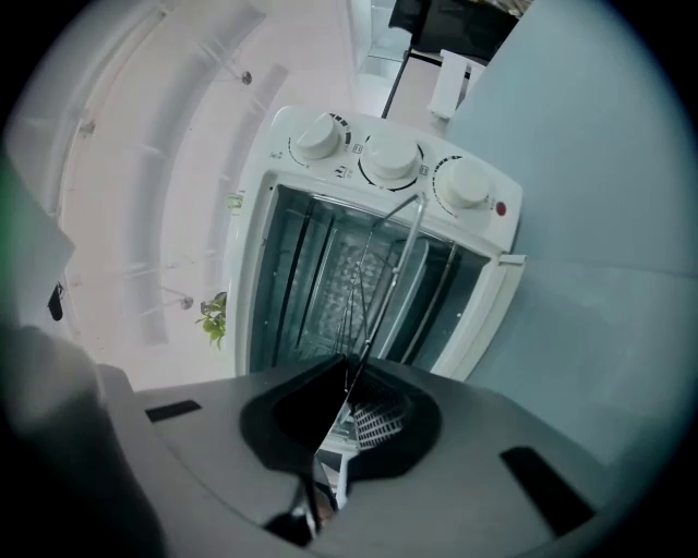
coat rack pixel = not in frame
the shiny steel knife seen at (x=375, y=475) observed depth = shiny steel knife not found
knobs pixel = (x=389, y=160)
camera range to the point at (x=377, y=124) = 10.3cm
